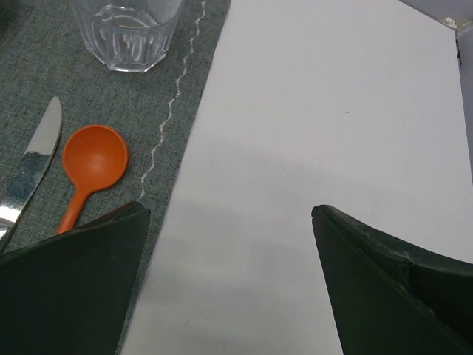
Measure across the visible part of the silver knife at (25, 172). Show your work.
Real size ~ 1.5 cm
Endpoints: (18, 169), (40, 180)
Apparent size = sqrt((40 - 18)**2 + (180 - 169)**2) = 25 px
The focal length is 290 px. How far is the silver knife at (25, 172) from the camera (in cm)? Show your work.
Depth = focal length * real size / apparent size = 290 * 1.5 / 25 = 17.4 cm
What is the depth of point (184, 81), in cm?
24.6
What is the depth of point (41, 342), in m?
0.071
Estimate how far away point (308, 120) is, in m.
0.281
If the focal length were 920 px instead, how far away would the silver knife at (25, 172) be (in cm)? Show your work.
Depth = focal length * real size / apparent size = 920 * 1.5 / 25 = 55.2 cm
